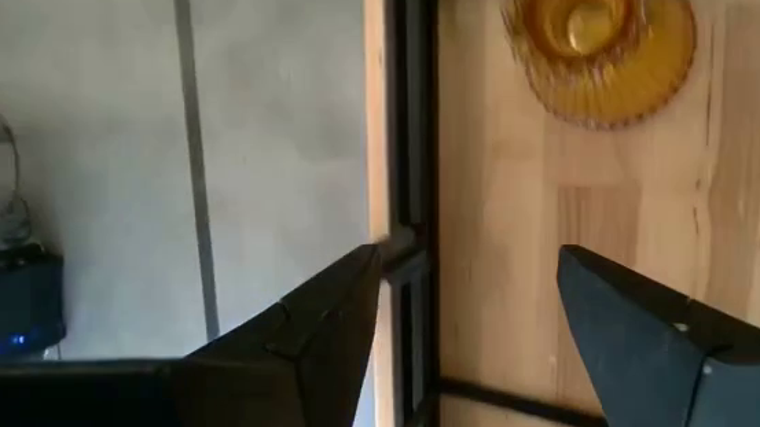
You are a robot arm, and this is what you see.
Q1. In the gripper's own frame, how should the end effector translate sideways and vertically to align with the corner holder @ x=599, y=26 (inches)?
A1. It's 1.4 in right and 2.1 in up.

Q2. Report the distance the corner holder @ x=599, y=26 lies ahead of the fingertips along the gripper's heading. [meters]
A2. The corner holder @ x=599, y=26 is 0.033 m ahead.

